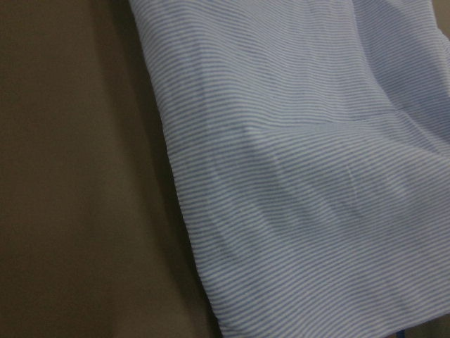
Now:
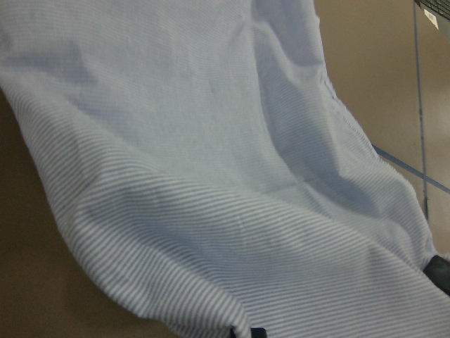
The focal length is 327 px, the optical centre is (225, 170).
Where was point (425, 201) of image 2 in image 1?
out of view
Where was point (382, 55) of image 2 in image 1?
out of view
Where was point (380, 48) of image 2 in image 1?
out of view
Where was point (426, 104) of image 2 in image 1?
out of view
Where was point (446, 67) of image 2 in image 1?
out of view
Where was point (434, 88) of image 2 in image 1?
out of view
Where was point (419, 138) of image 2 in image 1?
out of view
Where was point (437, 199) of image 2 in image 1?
out of view
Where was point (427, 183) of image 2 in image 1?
out of view
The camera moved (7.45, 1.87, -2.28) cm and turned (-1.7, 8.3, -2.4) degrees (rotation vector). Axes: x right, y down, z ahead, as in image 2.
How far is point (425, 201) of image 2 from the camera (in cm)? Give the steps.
Match in image 1: out of view, so can't triangulate
Depth by eye ≈ 56.0 cm
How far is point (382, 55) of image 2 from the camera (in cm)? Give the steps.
Match in image 1: out of view, so can't triangulate
Depth by eye ≈ 55.4 cm
